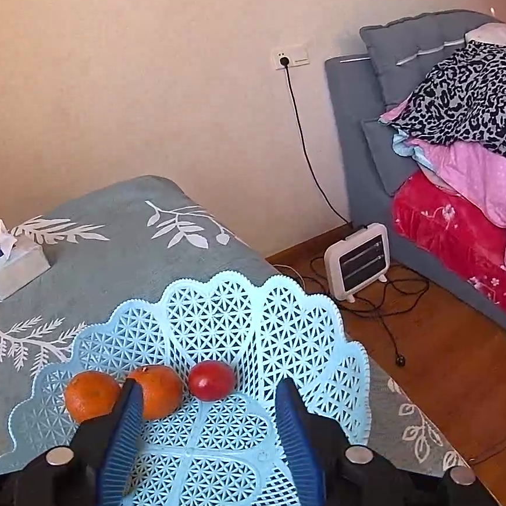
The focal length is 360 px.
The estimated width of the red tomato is 31 mm.
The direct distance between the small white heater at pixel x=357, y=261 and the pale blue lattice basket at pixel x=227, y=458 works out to 1289 mm.
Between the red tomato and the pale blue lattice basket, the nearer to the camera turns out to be the pale blue lattice basket.
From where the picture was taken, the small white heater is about 1315 mm away.
